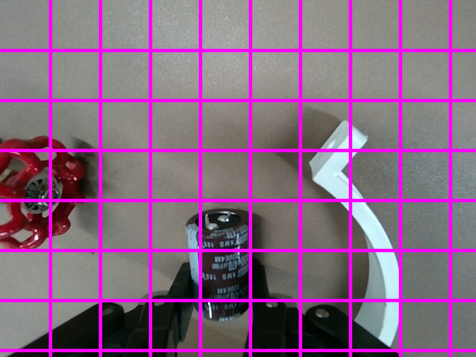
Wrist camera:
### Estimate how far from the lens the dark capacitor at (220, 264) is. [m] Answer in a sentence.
The dark capacitor at (220, 264) sits about 0.130 m away.

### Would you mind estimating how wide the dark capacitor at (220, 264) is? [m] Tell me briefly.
0.029 m wide.

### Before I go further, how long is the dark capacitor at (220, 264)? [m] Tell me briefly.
Around 0.052 m long.

